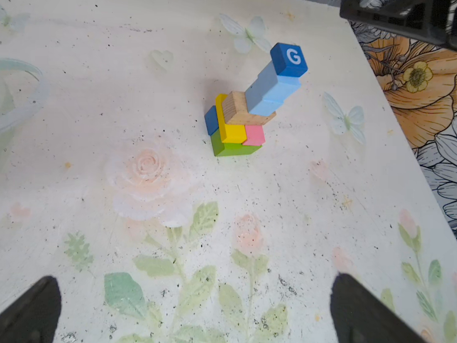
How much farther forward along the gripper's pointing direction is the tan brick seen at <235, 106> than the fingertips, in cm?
25.0cm
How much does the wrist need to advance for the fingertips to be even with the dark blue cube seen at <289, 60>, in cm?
22.3cm
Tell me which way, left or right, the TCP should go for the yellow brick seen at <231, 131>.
right
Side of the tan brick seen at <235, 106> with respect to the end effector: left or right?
right
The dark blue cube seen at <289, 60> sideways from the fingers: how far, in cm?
9.7cm right
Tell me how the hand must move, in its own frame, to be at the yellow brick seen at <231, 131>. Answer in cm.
4.6cm right; 6.8cm down; 25.5cm forward
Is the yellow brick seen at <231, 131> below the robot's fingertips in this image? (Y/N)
N
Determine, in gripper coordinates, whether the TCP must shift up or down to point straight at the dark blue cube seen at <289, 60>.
up
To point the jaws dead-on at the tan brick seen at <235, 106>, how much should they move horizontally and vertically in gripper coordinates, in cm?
4.9cm right; 3.4cm down
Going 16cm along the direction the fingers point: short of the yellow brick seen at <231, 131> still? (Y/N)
Y
